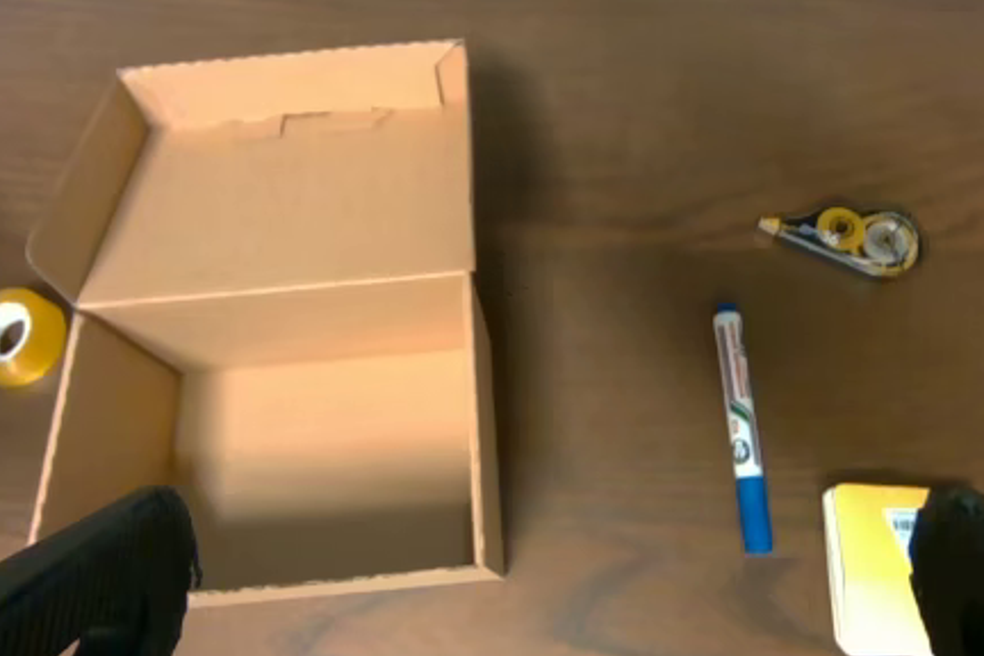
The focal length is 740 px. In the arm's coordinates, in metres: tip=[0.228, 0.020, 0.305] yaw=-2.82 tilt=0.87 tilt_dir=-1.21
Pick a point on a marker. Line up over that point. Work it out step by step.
Marker: at (727, 317)
Where the gripper would land: (573, 602)
Error right in the picture ≈ 0.090 m
Error up in the picture ≈ 0.151 m
Picture right, in the arm's axes = (cos(yaw), sin(yaw)) = (cos(-2.82), sin(-2.82)) = (-0.949, -0.316)
Picture up, in the arm's axes = (-sin(yaw), cos(yaw)) = (0.316, -0.949)
Move = error right × picture right + error up × picture up = 0.090 × (-0.949, -0.316) + 0.151 × (0.316, -0.949) = (-0.038, -0.172) m
Goal = tip + move = (0.228, 0.020) + (-0.038, -0.172) = (0.190, -0.152) m
Length of the move = √((-0.038)² + (-0.172)²) = 0.176 m
Lined up already (within 0.02 m)? 0.176 ≥ 0.02, so no
